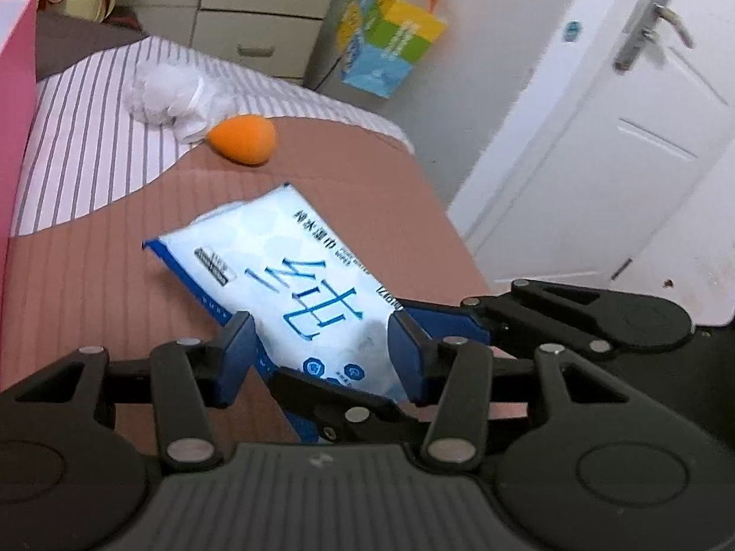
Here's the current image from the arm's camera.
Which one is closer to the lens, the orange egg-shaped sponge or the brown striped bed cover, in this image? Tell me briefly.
It's the brown striped bed cover.

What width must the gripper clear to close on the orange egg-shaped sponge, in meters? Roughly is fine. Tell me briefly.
0.05 m wide.

